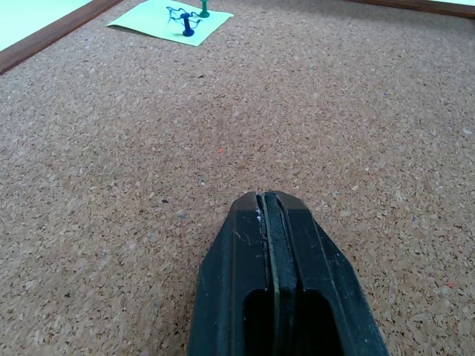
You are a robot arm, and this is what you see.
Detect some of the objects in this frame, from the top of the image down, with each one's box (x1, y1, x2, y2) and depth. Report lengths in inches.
1. green paper note: [108, 0, 233, 46], 8.5 in
2. blue push pin: [180, 13, 194, 37], 7.7 in

